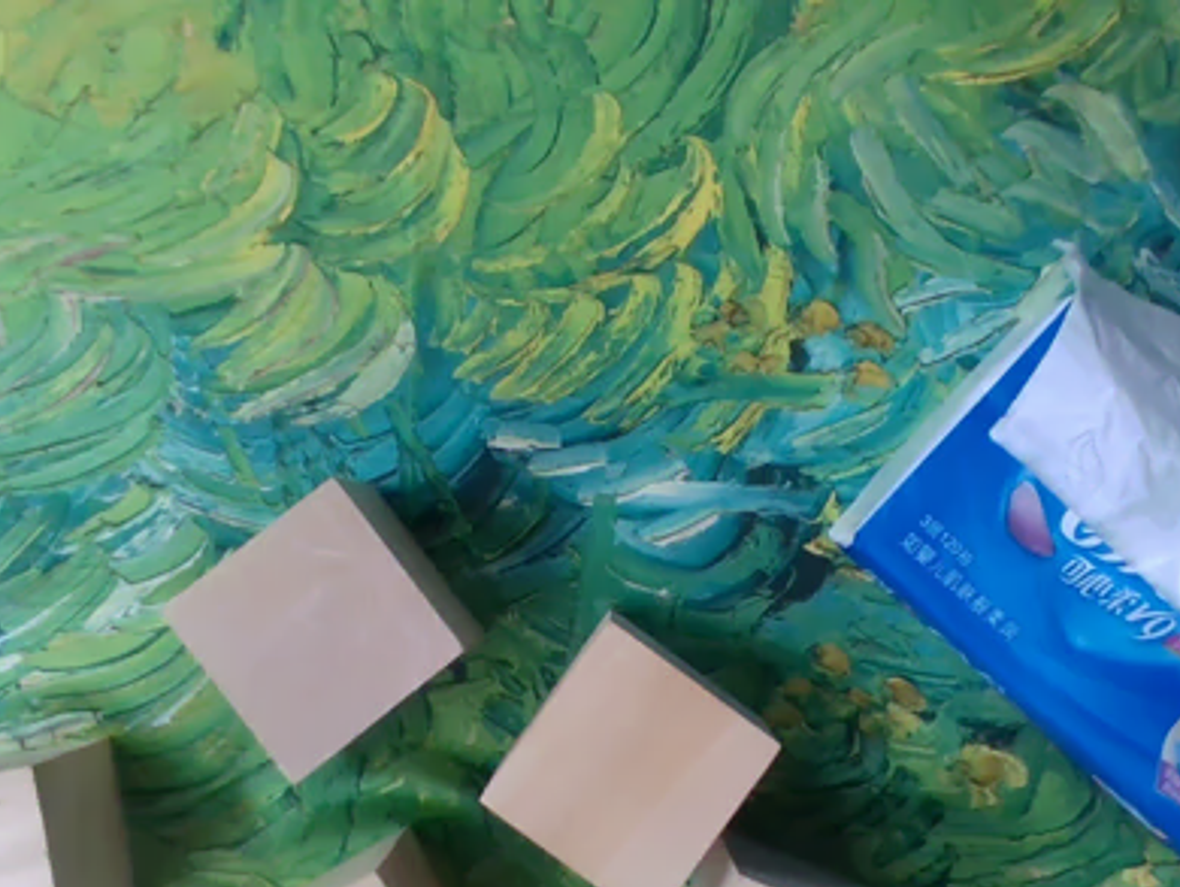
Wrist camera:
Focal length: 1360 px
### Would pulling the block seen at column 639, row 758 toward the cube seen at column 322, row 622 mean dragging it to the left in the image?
Yes

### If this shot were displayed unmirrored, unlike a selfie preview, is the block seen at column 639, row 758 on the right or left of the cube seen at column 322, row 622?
Right

